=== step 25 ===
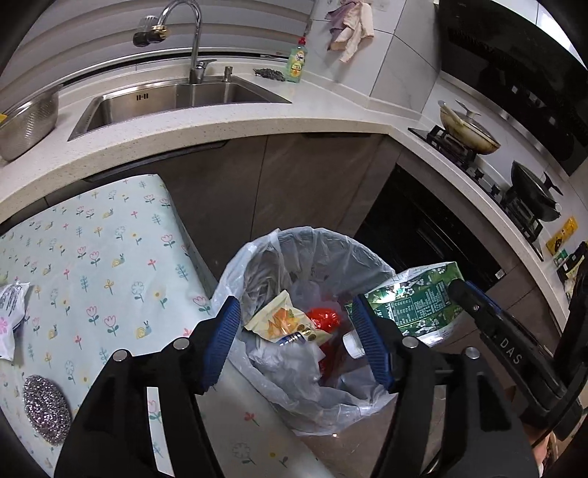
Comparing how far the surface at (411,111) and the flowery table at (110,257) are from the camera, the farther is the surface at (411,111).
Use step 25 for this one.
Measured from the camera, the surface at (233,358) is 17.7 centimetres away.
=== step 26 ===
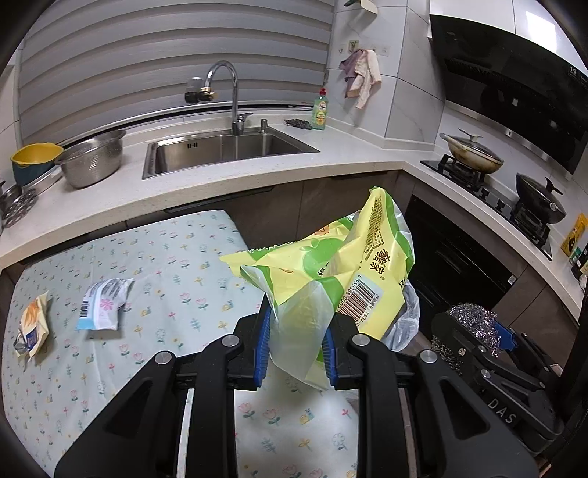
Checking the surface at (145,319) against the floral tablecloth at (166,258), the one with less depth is the surface at (145,319).
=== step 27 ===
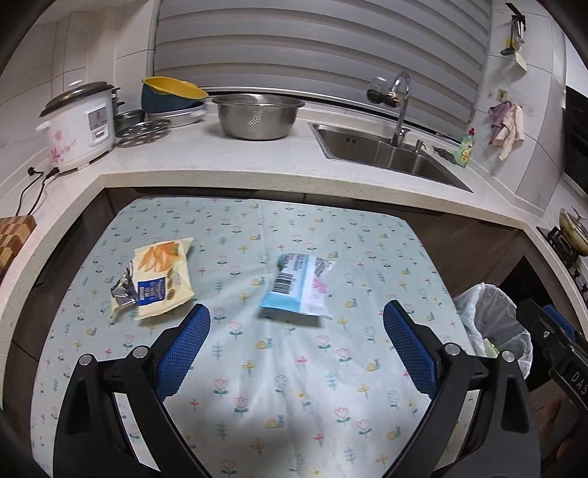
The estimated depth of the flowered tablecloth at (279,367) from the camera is 23.0 centimetres.
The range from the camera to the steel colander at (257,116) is 52.5 centimetres.
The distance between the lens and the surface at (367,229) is 45.5 centimetres.
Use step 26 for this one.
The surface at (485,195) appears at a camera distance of 68.7 centimetres.
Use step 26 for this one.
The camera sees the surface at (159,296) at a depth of 31.6 centimetres.
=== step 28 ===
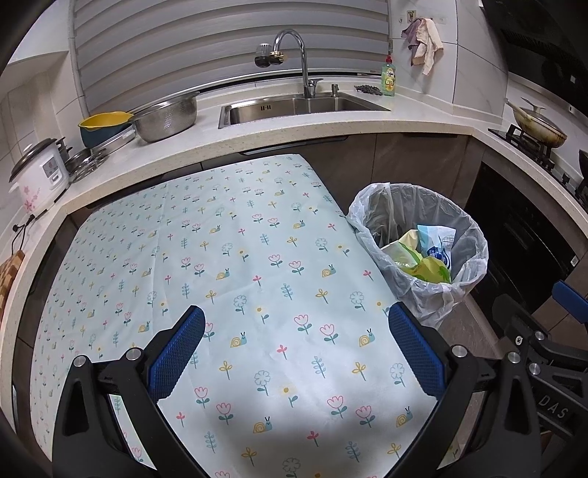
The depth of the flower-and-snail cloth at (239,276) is 28.7 centimetres.
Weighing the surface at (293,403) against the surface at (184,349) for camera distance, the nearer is the surface at (184,349).
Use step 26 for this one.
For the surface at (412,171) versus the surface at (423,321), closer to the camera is the surface at (412,171).
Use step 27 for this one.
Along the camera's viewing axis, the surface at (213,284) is 30.5 centimetres out.
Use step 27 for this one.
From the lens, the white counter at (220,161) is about 45.6 centimetres away.
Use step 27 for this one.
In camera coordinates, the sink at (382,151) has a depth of 89.9 centimetres.
